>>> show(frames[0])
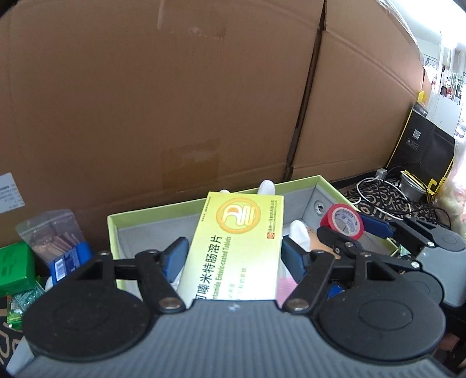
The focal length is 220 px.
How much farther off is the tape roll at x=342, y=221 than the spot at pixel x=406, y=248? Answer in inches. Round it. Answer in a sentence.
Taking the spot at pixel x=406, y=248 as the reference, the tape roll at x=342, y=221 is farther away by 2 inches.
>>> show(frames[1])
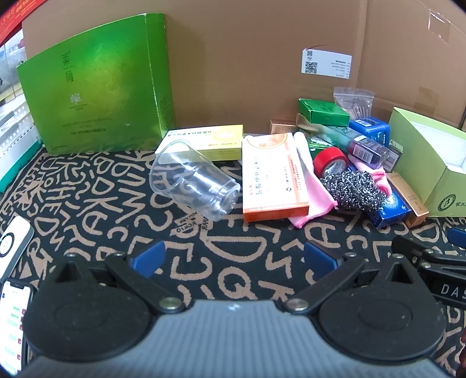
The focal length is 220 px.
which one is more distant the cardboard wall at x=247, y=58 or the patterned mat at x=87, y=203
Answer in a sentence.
Checking the cardboard wall at x=247, y=58 against the patterned mat at x=87, y=203, the farther from the camera turns out to be the cardboard wall.
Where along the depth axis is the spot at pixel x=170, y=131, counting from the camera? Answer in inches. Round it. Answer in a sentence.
The range from the camera to the spot at pixel x=170, y=131 is 13 inches.
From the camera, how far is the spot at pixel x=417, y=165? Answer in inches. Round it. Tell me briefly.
The spot at pixel x=417, y=165 sits 9 inches from the camera.
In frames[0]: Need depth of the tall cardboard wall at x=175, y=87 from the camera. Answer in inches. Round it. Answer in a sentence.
From where the picture was taken, the tall cardboard wall at x=175, y=87 is about 7 inches away.
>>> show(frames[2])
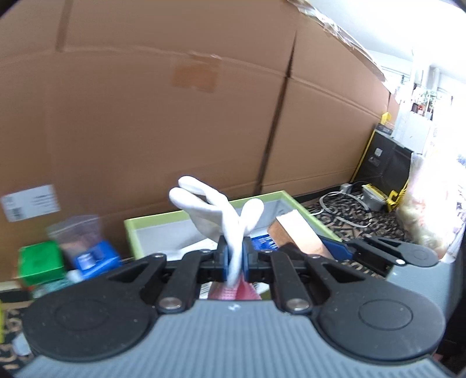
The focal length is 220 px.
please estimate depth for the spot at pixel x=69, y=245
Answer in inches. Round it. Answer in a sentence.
From the lens, the spot at pixel x=69, y=245 is about 9 inches away.
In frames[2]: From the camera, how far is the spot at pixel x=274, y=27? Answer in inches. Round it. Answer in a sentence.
The distance between the lens and the spot at pixel x=274, y=27 is 10 inches.
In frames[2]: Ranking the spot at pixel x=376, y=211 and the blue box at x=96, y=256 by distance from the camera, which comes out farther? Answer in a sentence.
Between the spot at pixel x=376, y=211 and the blue box at x=96, y=256, the object deeper in the scene is the spot at pixel x=376, y=211.
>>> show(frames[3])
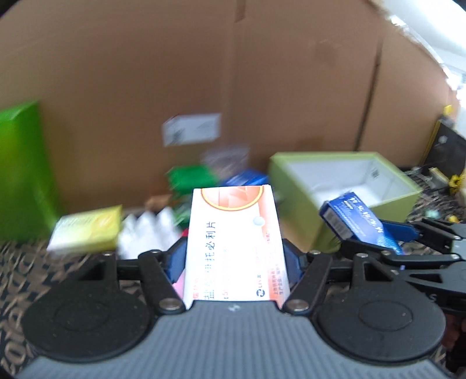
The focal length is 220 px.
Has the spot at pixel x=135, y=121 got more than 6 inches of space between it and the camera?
yes
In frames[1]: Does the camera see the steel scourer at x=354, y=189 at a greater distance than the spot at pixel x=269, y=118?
no
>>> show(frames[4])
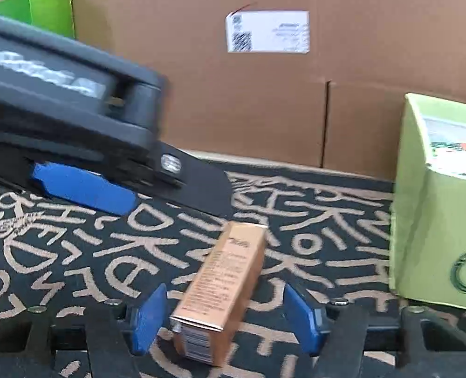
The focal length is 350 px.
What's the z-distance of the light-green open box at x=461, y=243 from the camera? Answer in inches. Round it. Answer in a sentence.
The light-green open box at x=461, y=243 has a depth from the camera of 6 inches.
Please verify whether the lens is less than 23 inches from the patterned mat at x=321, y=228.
yes
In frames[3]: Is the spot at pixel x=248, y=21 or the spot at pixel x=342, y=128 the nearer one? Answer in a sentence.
Comparing the spot at pixel x=248, y=21 and the spot at pixel x=342, y=128, the smaller distance from the camera belongs to the spot at pixel x=248, y=21.
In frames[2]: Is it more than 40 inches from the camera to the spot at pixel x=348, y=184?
no
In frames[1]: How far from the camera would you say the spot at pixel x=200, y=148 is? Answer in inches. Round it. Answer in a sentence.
The spot at pixel x=200, y=148 has a depth from the camera of 11 inches.
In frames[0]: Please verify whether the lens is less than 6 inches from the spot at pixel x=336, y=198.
no
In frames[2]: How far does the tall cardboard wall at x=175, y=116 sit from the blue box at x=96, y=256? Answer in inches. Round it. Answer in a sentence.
The straight-line distance between the blue box at x=96, y=256 and the tall cardboard wall at x=175, y=116 is 8 inches.
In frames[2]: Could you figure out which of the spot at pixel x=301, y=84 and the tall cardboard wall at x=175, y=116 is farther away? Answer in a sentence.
Of the spot at pixel x=301, y=84 and the tall cardboard wall at x=175, y=116, the more remote from the camera is the spot at pixel x=301, y=84.
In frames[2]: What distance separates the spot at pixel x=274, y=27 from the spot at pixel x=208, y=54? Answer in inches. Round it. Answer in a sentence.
Between the spot at pixel x=274, y=27 and the spot at pixel x=208, y=54, the distance is 5 inches.
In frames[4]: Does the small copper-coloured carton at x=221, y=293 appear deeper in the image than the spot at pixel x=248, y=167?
no
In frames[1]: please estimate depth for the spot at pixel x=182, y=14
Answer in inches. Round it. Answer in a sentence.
The distance from the camera to the spot at pixel x=182, y=14 is 9 inches.
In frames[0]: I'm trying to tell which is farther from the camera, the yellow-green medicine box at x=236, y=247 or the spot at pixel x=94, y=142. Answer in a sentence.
When the yellow-green medicine box at x=236, y=247 and the spot at pixel x=94, y=142 are compared by camera distance, the farther is the spot at pixel x=94, y=142.
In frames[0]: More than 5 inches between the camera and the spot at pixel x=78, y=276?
no
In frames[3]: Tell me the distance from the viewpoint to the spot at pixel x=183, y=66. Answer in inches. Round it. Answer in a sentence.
Measured from the camera, the spot at pixel x=183, y=66 is 10 inches away.
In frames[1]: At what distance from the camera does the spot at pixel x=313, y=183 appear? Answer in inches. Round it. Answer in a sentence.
From where the picture was taken, the spot at pixel x=313, y=183 is about 9 inches away.
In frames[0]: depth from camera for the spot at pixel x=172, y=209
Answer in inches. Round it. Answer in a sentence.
The distance from the camera to the spot at pixel x=172, y=209 is 8 inches.
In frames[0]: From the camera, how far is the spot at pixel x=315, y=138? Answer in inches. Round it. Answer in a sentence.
The camera sees the spot at pixel x=315, y=138 at a depth of 13 inches.
